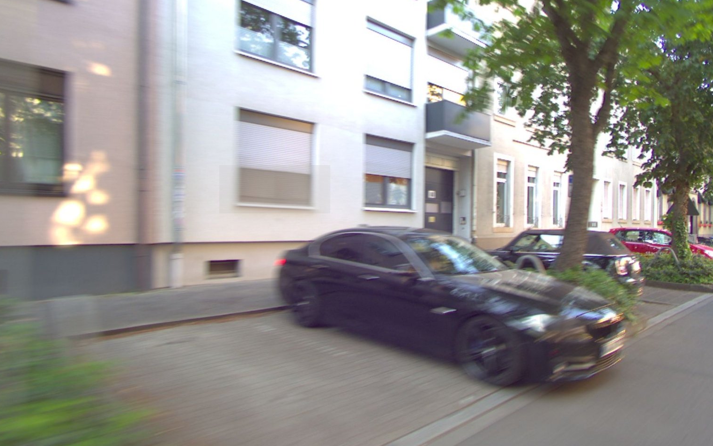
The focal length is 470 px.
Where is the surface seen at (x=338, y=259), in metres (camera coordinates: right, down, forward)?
(-0.24, 0.46, 6.21)

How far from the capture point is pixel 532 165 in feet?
62.8

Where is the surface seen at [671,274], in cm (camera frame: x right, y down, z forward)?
(807, 126, 1192)

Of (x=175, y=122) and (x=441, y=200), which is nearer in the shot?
(x=175, y=122)

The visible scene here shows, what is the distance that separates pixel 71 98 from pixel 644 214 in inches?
1222

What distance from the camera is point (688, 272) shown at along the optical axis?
38.1 ft

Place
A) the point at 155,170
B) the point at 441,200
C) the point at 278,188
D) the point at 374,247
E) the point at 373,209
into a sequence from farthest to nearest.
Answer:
1. the point at 441,200
2. the point at 373,209
3. the point at 278,188
4. the point at 155,170
5. the point at 374,247

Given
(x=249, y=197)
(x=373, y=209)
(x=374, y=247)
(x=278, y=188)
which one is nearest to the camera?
(x=374, y=247)

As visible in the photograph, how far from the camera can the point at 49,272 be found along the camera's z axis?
24.2ft

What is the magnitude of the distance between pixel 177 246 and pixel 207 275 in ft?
3.42

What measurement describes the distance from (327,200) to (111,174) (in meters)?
4.82

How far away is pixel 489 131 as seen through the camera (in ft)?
49.7

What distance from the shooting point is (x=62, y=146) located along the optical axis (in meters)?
7.59

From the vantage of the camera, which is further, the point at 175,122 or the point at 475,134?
the point at 475,134

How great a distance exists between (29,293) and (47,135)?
2547 mm

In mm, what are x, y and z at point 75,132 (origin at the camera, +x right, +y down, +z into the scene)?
(-4572, -1420, 7567)

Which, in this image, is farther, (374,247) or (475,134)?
(475,134)

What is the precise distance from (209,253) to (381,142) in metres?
5.66

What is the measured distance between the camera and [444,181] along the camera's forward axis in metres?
15.8

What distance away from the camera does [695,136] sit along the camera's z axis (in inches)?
455

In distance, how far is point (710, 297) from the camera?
1003cm

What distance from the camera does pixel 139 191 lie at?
8.15 meters

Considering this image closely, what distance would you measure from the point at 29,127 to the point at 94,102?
43.8 inches
